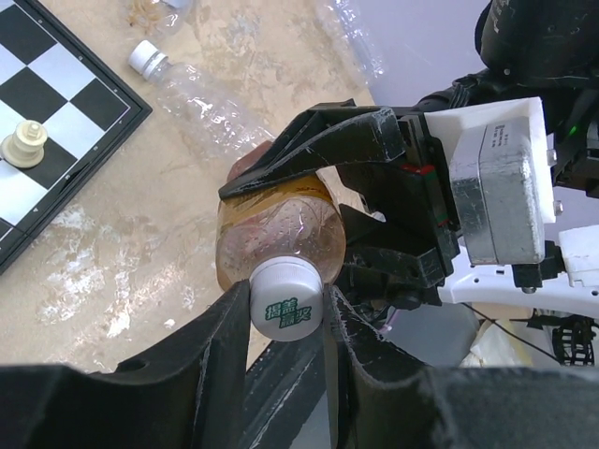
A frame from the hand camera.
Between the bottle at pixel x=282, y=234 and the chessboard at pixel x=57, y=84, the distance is 0.263 m.
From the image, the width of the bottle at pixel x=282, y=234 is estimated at 0.064 m.
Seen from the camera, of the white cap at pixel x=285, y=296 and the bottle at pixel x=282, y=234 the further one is the bottle.
